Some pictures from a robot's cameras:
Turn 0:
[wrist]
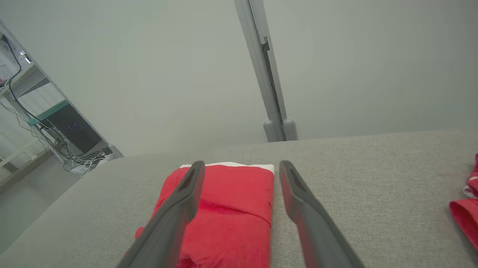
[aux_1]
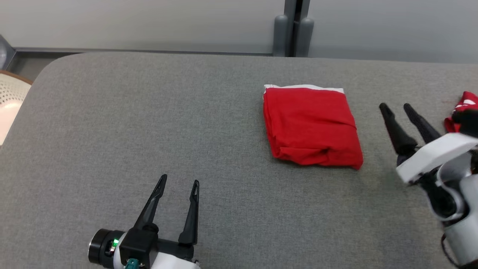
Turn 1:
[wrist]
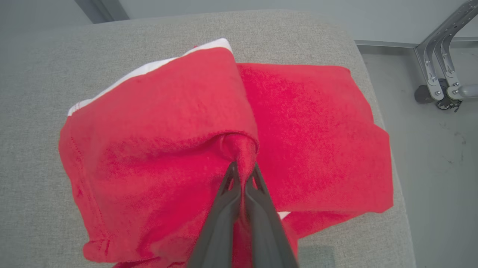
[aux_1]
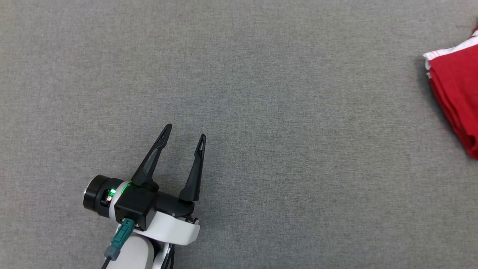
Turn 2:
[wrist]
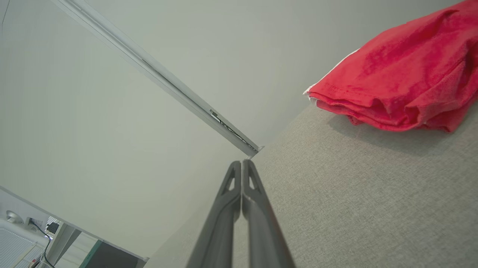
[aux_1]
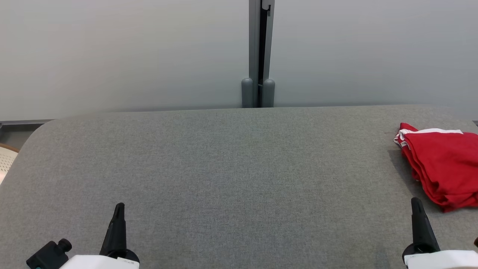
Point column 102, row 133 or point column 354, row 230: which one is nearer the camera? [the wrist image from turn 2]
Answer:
point column 354, row 230
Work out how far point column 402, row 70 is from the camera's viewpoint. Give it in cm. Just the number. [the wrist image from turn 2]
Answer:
17.9
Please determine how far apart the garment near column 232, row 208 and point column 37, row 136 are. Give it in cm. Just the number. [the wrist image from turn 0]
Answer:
219.7
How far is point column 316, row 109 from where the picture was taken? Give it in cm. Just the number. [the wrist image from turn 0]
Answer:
58.7
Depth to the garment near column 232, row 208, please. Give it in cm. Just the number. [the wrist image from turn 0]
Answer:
20.4
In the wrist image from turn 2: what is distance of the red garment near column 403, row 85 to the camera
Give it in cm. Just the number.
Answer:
16.7
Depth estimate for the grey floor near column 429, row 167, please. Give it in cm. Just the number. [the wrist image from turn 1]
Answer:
51.9
